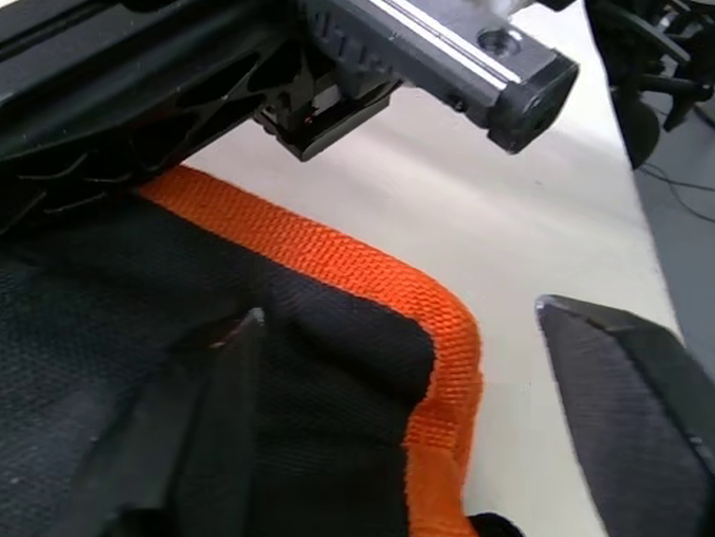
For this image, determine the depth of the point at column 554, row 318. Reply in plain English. Depth: 3.4 in.
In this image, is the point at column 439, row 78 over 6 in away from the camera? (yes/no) No.
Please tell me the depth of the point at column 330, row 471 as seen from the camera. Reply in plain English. Around 3.7 in.
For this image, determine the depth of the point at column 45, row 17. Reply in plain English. Roughly 3.1 in.
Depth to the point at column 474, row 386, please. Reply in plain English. Maybe 4.5 in.
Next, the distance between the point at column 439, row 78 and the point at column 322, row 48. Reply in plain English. Roughly 1.0 in.
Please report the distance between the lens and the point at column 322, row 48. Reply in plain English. The camera is 3.9 in from the point at column 322, row 48.
